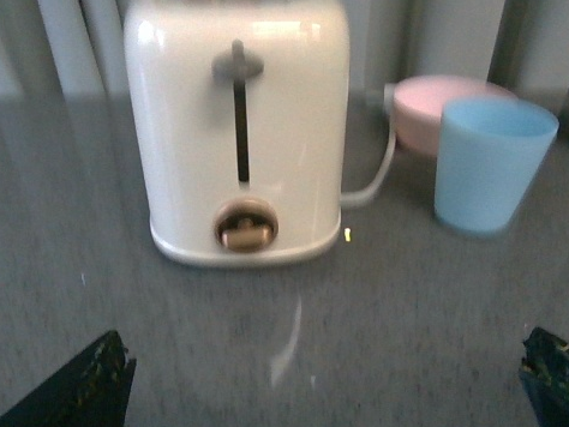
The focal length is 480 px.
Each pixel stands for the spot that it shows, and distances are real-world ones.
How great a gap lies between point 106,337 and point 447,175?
305mm

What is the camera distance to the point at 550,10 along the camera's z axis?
57.5 centimetres

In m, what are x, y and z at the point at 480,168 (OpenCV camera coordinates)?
(0.131, -0.030, 0.324)

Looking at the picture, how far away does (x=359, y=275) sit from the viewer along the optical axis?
0.317 m

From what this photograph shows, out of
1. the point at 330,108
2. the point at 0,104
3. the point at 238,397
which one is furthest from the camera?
the point at 0,104

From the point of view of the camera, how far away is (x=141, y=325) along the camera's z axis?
27.7 cm

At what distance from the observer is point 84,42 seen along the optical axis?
556mm

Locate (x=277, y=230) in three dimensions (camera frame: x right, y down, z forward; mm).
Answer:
(-4, 11, 286)

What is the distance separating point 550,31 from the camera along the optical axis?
0.588 meters

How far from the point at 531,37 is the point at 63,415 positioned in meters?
0.676

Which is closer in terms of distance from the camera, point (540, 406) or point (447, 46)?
point (540, 406)

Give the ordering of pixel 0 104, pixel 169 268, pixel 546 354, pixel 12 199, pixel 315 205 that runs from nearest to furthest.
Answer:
1. pixel 546 354
2. pixel 315 205
3. pixel 169 268
4. pixel 12 199
5. pixel 0 104

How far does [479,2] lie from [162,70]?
45.7 cm

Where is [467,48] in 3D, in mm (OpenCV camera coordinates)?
(221, -199, 591)

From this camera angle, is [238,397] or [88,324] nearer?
[238,397]

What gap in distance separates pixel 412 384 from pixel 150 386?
0.136 metres

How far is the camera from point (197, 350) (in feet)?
0.860

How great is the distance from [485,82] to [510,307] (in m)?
0.411

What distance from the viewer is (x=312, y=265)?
1.065 ft

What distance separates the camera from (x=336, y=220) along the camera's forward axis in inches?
12.66

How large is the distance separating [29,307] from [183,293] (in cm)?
9.4

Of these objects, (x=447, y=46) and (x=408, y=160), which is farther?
(x=447, y=46)

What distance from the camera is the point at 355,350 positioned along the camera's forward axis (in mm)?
264
